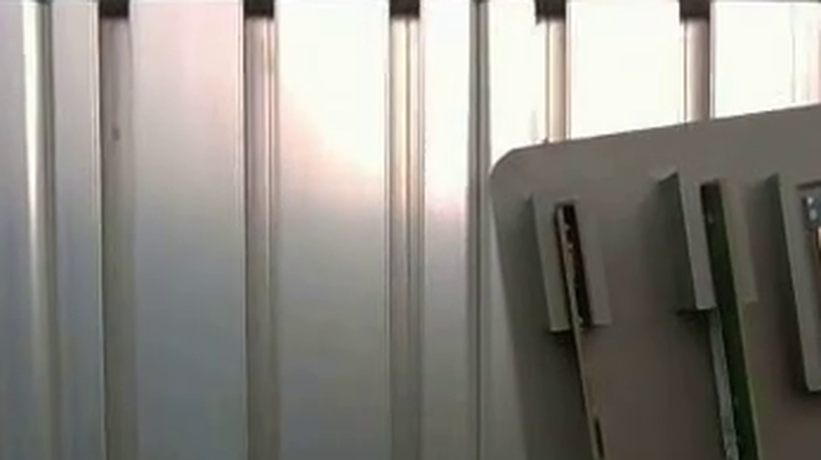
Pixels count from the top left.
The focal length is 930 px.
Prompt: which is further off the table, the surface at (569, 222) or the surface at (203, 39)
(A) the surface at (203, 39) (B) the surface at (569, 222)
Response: B

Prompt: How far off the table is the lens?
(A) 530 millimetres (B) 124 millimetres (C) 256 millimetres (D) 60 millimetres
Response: C

